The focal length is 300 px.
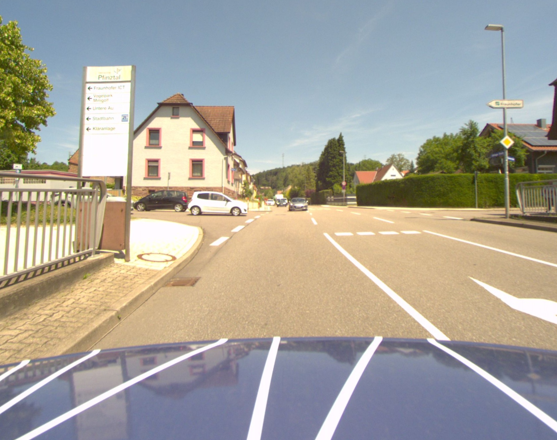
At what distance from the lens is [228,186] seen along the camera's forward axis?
29084 mm

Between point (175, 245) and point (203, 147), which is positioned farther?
point (203, 147)

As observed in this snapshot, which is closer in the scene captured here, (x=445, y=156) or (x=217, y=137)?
(x=217, y=137)

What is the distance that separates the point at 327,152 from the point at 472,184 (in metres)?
40.4

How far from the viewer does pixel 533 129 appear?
31475 millimetres

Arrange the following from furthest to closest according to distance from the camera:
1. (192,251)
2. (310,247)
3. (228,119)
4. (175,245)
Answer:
(228,119) > (310,247) > (175,245) > (192,251)

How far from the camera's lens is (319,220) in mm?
16676

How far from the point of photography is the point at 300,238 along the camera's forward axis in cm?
1053

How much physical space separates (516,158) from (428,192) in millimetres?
8858

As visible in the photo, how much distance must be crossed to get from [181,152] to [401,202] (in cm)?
2090

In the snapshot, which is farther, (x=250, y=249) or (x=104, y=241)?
(x=250, y=249)

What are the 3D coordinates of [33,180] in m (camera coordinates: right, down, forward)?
(-21.99, -3.56, 26.53)

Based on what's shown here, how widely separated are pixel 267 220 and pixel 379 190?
1875 centimetres

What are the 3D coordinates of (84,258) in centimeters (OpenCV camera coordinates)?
(-315, 61, 494)

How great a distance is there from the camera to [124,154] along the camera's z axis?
17.9 feet

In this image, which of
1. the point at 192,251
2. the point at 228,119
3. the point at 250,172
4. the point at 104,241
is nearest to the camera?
the point at 104,241

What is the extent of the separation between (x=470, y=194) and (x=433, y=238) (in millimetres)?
19528

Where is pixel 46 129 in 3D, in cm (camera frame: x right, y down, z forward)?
(-919, -358, 1149)

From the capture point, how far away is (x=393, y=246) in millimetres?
8734

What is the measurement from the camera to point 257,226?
531 inches

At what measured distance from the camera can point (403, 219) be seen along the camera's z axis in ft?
54.8

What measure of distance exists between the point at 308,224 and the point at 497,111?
1034 centimetres

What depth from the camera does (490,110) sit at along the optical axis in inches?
478
